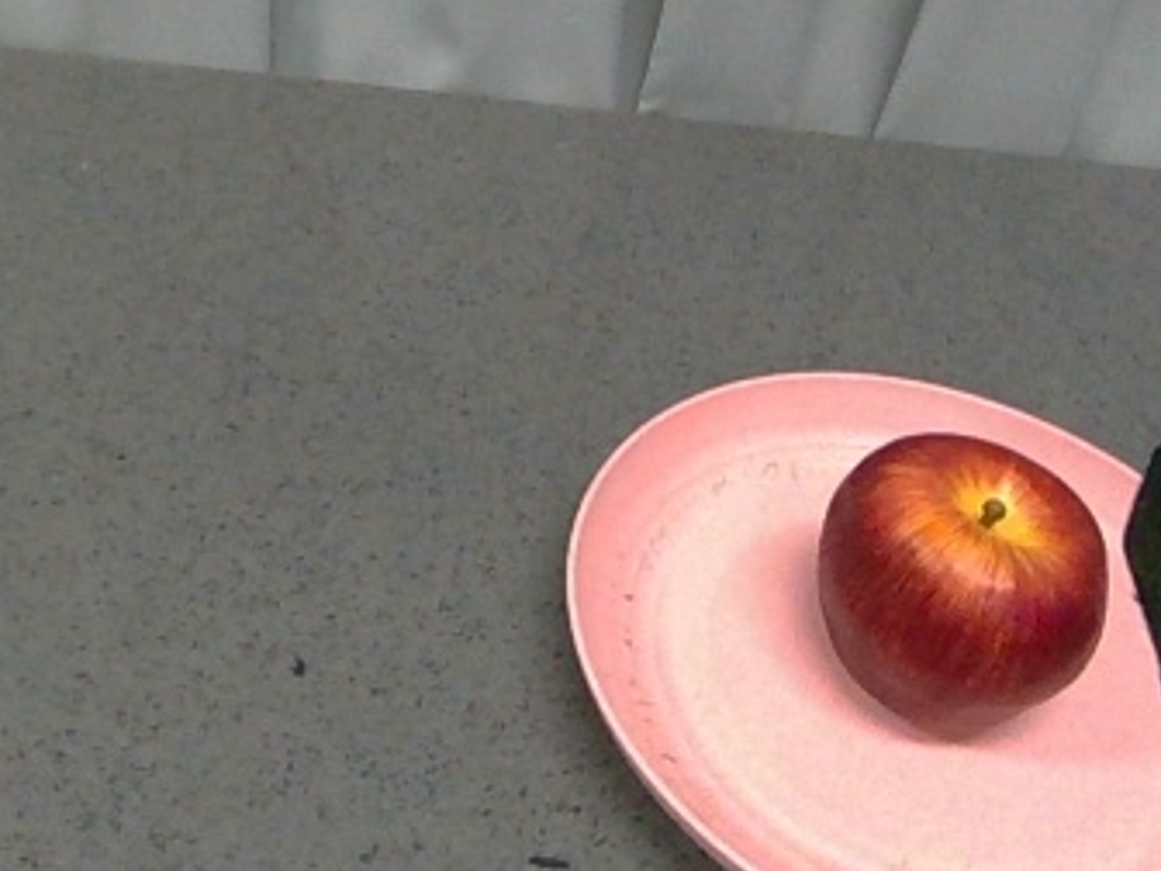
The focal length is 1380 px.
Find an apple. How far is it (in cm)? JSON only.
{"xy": [958, 558], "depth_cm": 38.2}
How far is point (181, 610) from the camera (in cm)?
44.6
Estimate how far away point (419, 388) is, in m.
0.55
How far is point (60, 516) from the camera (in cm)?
47.9
